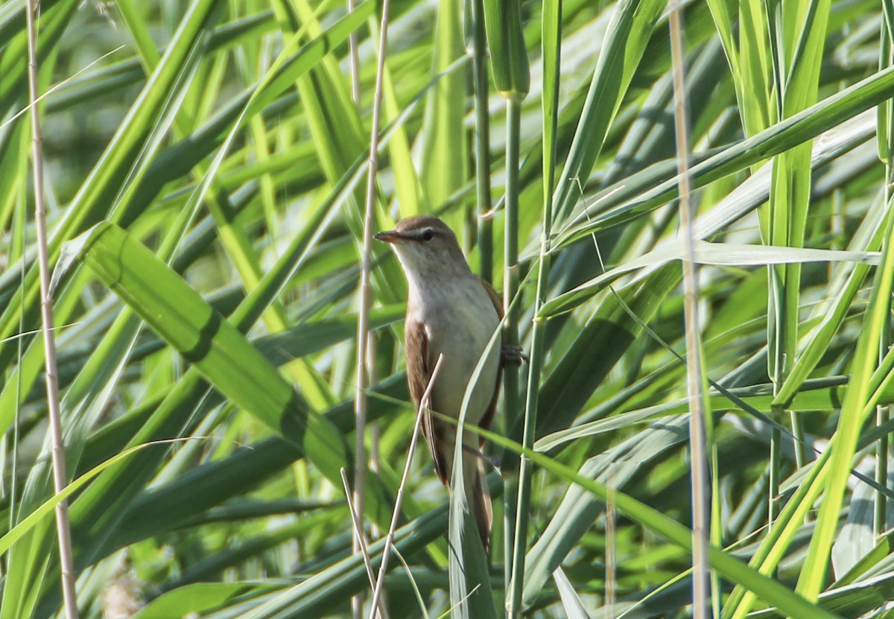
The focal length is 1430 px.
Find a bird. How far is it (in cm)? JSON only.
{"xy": [460, 342], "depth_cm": 80.7}
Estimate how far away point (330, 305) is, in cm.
73.1
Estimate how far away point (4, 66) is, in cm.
68.2
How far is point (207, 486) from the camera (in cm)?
63.3
